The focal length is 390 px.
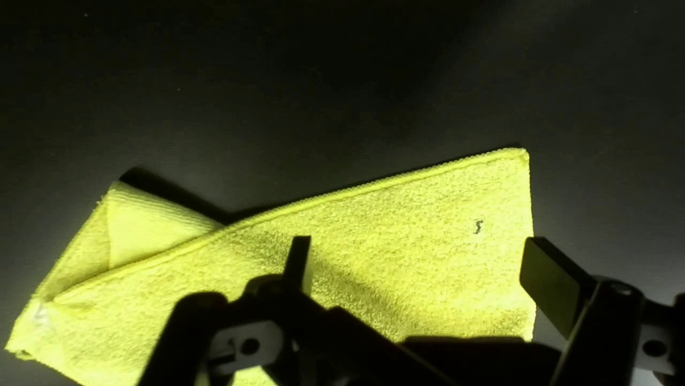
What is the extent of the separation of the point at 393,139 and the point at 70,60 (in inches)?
7.29

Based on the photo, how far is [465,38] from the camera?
0.22m

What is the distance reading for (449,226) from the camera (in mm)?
249

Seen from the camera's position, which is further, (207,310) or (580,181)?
(580,181)

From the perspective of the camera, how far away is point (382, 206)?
244 millimetres

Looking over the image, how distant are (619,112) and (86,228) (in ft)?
1.08

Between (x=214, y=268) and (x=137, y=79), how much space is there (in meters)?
0.12

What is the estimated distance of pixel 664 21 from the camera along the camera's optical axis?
21.5cm

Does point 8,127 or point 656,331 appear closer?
point 656,331

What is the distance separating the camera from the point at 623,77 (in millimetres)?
224

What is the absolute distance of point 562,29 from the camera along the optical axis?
8.50 inches

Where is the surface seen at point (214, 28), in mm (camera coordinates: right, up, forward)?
(-70, 91, 213)

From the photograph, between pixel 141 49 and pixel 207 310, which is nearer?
pixel 207 310

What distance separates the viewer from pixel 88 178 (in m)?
0.24

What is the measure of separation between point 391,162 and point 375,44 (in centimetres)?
6.8

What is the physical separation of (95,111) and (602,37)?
0.945ft

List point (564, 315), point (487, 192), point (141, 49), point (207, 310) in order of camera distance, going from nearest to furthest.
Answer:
point (207, 310), point (564, 315), point (141, 49), point (487, 192)

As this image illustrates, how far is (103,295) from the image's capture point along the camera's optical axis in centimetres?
24.9

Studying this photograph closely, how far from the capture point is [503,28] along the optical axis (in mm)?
215

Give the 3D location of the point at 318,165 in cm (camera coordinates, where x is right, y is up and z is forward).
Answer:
(-1.6, 1.8, 23.8)

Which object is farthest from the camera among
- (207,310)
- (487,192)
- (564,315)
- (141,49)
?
(487,192)

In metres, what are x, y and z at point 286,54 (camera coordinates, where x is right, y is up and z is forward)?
(-0.032, 0.078, 0.218)

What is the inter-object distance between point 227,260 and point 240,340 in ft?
0.45
